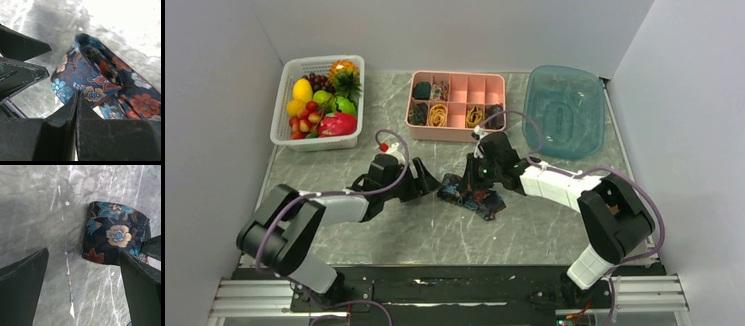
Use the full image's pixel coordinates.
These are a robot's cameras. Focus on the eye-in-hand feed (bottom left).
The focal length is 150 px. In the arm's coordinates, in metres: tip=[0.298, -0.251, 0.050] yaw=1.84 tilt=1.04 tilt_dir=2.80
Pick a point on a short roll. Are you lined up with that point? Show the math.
Short roll: at (114, 234)
Spot straight below the gripper: (61, 247)
Error right in the picture: about 0.041 m
Error up in the picture: about 0.017 m
Picture right, in the arm's axes = (cos(yaw), sin(yaw)) = (cos(1.84), sin(1.84)) = (-0.266, 0.964)
Picture up, in the arm's axes = (-sin(yaw), cos(yaw)) = (-0.964, -0.266)
Move = error right * picture right + error up * picture up = 0.041 * (-0.266, 0.964) + 0.017 * (-0.964, -0.266) = (-0.027, 0.035) m
Target = tip + move = (0.298, -0.251) + (-0.027, 0.035) = (0.271, -0.216) m
Distance to move = sqrt((-0.027)^2 + 0.035^2) = 0.044 m
Lined up (within 0.02 m)? 0.044 >= 0.02, so no
